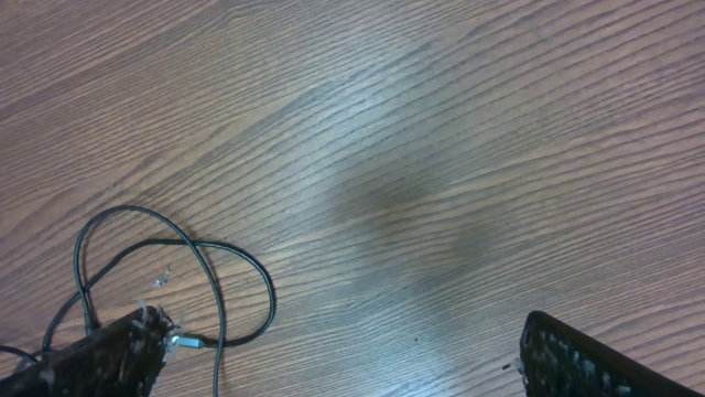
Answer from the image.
[request] what depth is the spot at pixel 159,38 at
[reply] 31.8cm.
[request] does the spot at pixel 419,175 sit further than 70cm away from the lens
[reply] No.
[request] Report the depth value at the spot at pixel 181,192.
[reply] 33.0cm.
[request] How far into the scene is the spot at pixel 119,350, counting from the camera?
[reply] 7.3cm.
